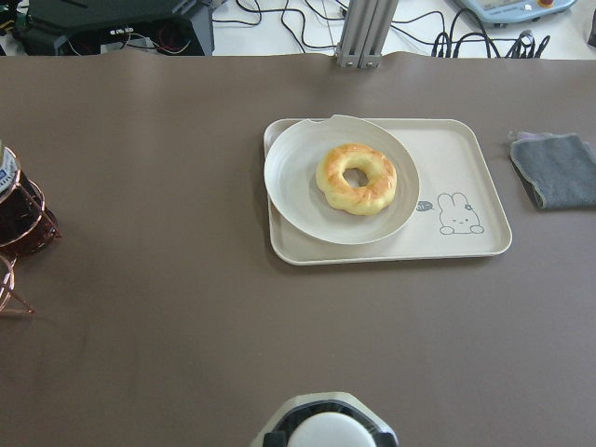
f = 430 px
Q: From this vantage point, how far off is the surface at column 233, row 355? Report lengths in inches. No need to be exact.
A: 18in
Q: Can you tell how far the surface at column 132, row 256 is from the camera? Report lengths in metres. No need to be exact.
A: 0.49m
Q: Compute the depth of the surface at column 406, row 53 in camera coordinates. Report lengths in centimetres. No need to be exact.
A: 71cm
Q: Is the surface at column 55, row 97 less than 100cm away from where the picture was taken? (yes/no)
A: yes
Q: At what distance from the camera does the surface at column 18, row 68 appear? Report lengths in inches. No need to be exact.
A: 24in
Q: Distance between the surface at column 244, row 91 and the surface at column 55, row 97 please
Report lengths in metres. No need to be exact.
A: 0.26m
